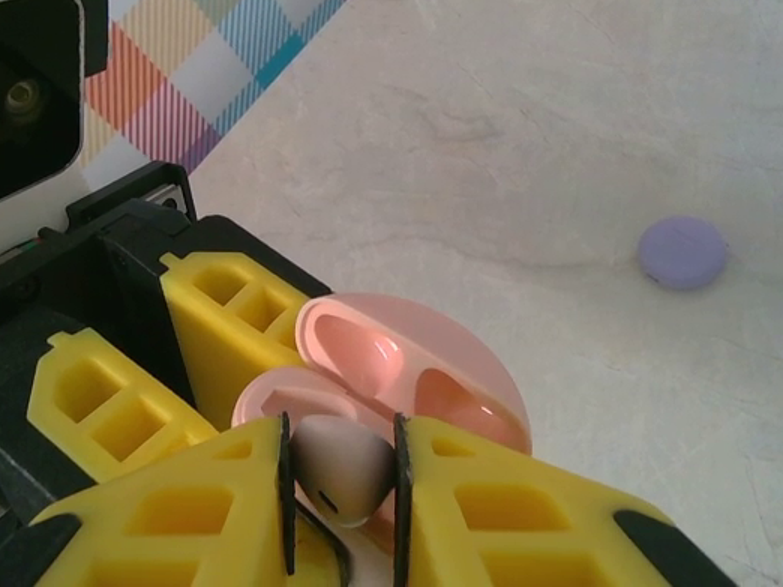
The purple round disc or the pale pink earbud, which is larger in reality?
purple round disc
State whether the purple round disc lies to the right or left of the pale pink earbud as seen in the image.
right
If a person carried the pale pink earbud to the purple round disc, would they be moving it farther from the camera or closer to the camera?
farther
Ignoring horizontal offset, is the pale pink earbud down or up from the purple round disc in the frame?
down
